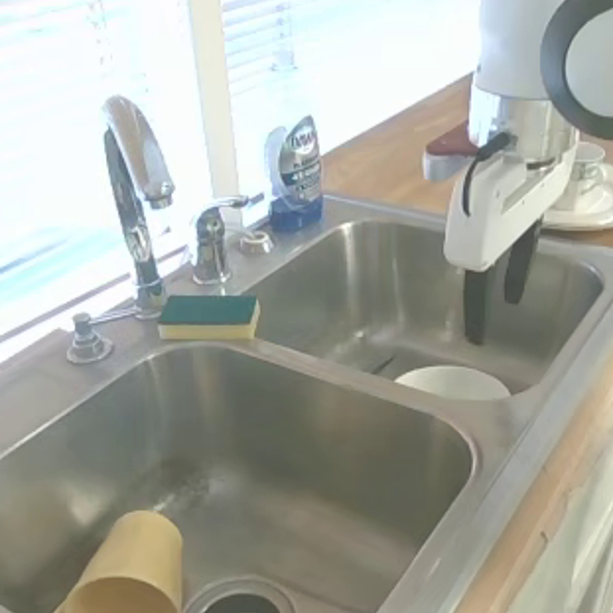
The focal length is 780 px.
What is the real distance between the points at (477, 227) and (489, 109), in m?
0.10
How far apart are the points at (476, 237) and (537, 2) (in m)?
0.17
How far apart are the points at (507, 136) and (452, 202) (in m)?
0.07
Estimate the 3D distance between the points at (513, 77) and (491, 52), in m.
0.03
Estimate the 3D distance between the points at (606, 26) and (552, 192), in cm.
25.9
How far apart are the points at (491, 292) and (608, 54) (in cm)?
24.9
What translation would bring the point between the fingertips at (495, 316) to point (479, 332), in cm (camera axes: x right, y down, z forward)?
-2.2, 1.6, -4.2
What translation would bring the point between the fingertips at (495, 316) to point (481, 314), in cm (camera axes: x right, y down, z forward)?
-2.3, 0.1, -5.7
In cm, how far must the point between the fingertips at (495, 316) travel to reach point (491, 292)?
7.3
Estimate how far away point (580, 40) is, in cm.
47.3
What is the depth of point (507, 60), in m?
0.58
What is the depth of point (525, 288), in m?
0.76
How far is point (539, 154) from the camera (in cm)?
61.4
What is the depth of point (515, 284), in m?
0.77
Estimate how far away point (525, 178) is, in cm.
64.6
